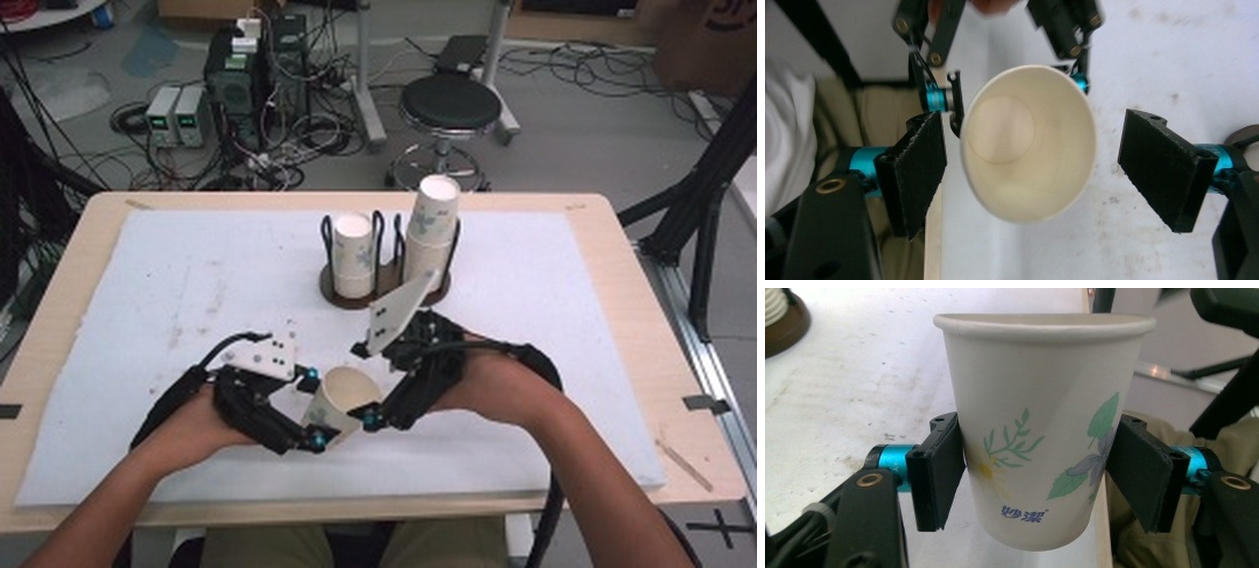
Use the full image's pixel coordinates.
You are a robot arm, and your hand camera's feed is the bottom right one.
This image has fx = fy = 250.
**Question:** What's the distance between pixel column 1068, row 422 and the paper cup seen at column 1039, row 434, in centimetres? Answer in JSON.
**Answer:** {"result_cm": 0.9}

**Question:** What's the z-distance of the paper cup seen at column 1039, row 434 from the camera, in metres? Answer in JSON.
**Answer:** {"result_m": 0.070}

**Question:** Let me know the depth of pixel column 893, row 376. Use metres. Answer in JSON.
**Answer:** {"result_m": 0.230}

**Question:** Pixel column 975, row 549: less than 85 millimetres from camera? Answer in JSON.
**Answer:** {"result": false}

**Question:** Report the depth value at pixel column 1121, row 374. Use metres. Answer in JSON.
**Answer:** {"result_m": 0.068}

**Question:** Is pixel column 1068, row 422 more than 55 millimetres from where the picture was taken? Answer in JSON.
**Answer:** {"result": true}

